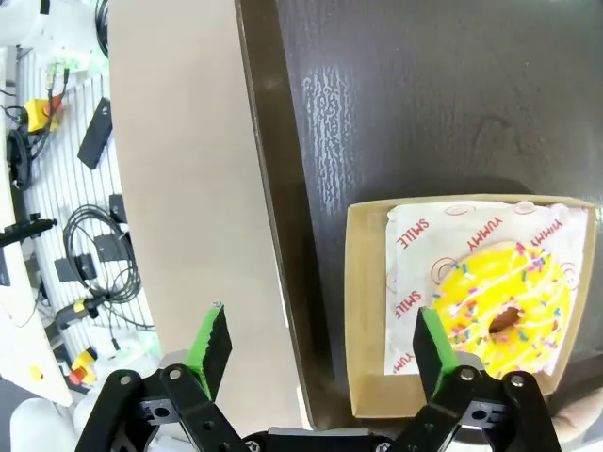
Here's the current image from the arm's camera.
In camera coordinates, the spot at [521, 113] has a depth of 34.4 cm.
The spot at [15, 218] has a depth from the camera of 70.2 cm.
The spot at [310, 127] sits 39.7 cm from the camera.
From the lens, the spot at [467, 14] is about 32.4 cm away.
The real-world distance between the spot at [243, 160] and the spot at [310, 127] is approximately 9.7 cm.
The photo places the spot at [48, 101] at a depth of 59.8 cm.
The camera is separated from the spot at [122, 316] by 72.1 cm.
